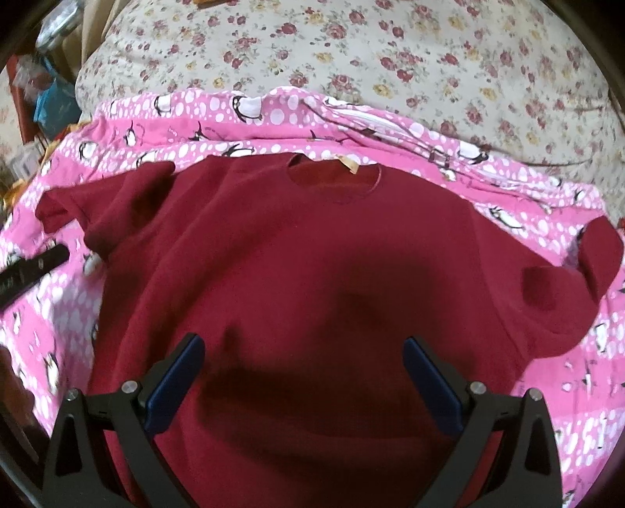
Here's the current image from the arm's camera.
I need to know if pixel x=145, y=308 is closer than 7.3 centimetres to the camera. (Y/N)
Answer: N.
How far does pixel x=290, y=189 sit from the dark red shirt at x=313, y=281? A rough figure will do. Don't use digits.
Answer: Ten centimetres.
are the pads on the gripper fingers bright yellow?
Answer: No, they're dark blue.
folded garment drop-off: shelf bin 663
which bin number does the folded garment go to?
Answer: Bin 663
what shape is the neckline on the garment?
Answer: It's a round crew neck.
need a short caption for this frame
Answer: Garment laid out on a bed, gripper open above it
